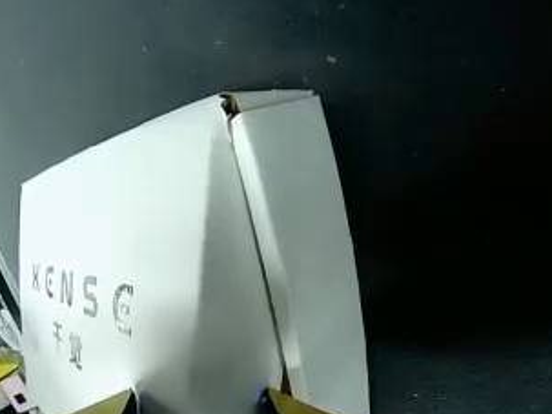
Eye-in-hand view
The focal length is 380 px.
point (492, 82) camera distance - 8 centimetres
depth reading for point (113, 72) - 17 centimetres
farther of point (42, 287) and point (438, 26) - point (42, 287)
